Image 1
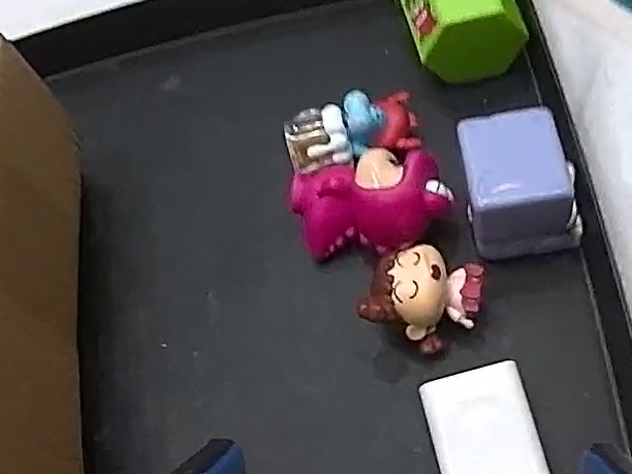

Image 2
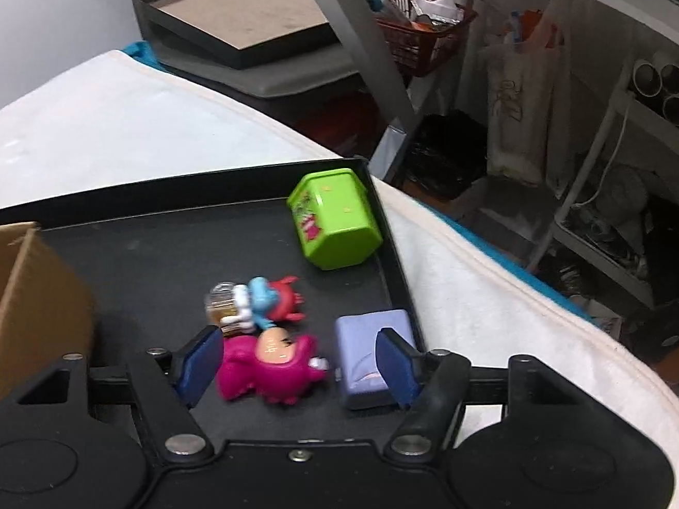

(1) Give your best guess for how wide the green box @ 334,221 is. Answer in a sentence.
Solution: To fit around the green box @ 334,221, the fingers should spread 4.9cm.
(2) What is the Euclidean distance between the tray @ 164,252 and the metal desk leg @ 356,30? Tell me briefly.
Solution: Straight-line distance, the tray @ 164,252 to the metal desk leg @ 356,30: 31.5cm.
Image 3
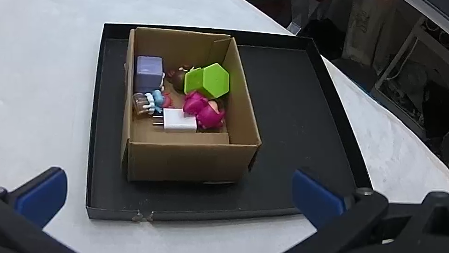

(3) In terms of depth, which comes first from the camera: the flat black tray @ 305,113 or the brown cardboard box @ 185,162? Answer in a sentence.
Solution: Between the flat black tray @ 305,113 and the brown cardboard box @ 185,162, the lens is nearest to the brown cardboard box.
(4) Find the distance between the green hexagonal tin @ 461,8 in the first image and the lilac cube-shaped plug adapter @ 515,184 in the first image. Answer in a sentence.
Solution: The 3D distance between the green hexagonal tin @ 461,8 in the first image and the lilac cube-shaped plug adapter @ 515,184 in the first image comes to 9.4cm.
